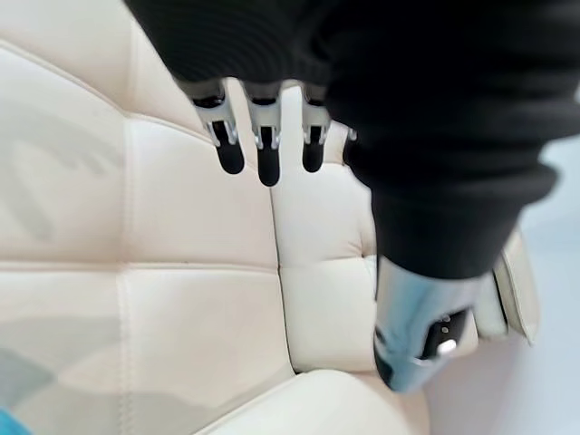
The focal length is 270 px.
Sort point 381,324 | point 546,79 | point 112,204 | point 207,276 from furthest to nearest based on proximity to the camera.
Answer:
1. point 207,276
2. point 112,204
3. point 381,324
4. point 546,79

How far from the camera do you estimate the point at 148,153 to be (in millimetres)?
337

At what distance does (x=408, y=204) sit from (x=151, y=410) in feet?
1.062

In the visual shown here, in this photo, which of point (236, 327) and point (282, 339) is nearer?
point (236, 327)

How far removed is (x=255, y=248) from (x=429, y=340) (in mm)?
432

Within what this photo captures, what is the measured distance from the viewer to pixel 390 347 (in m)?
0.091

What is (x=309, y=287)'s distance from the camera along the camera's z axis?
1.754 ft

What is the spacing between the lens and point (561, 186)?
2.129ft

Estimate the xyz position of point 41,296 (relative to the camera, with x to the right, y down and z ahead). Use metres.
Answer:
(-0.195, 0.055, 0.207)

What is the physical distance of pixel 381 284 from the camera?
0.078m

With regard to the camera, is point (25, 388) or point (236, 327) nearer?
point (25, 388)

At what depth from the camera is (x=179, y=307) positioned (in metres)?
0.324

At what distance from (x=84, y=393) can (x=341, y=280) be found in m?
0.406

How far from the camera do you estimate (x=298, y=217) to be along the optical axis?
22.44 inches

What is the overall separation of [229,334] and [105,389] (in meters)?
0.167

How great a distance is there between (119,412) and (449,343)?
11.19 inches

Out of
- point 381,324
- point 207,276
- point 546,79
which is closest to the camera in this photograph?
point 546,79

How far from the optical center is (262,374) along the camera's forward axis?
1.415 ft

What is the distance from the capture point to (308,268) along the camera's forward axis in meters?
0.545

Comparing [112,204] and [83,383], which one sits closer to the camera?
[83,383]

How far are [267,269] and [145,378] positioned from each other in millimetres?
277

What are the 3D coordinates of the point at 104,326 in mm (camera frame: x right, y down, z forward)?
(-174, 92, 247)

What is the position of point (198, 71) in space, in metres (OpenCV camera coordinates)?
(-0.025, -0.039, 0.069)
